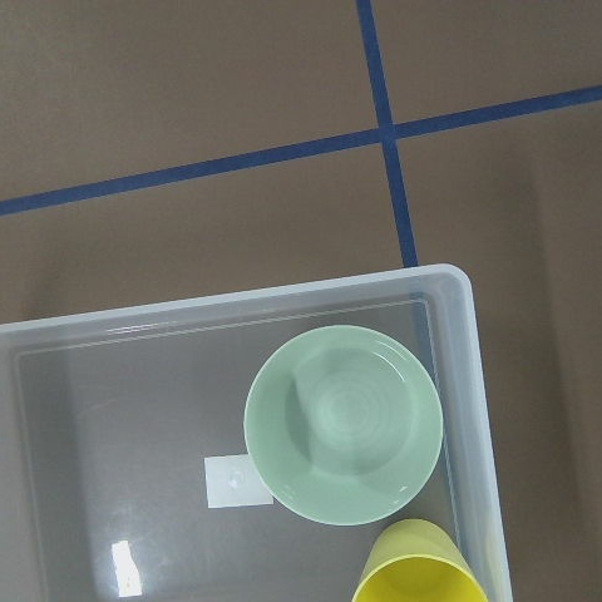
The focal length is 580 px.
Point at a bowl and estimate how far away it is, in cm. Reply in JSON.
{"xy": [343, 424], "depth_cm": 38.8}
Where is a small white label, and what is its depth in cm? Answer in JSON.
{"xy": [238, 480], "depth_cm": 39.7}
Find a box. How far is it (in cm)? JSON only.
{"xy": [108, 400], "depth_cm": 40.1}
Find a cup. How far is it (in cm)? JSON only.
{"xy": [419, 571], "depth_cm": 37.1}
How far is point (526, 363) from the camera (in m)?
0.390
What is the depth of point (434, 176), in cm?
39.3
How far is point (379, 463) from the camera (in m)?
0.386
